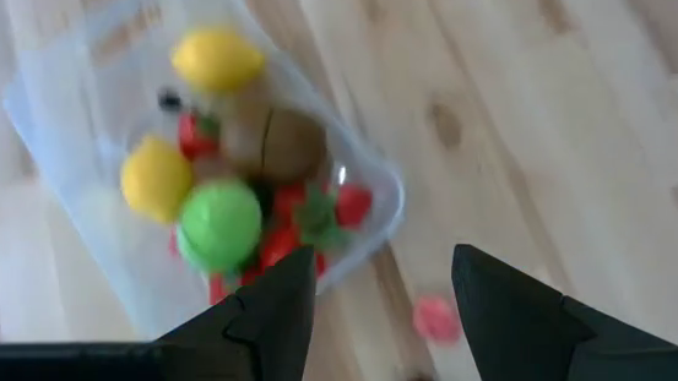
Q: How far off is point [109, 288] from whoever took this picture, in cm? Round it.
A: 27 cm
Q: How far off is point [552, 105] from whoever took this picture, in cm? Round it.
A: 26 cm
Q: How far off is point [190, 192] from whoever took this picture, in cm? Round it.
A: 25 cm
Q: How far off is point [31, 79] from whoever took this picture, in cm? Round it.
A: 31 cm
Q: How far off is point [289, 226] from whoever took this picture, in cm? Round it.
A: 23 cm
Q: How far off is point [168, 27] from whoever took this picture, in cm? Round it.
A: 31 cm
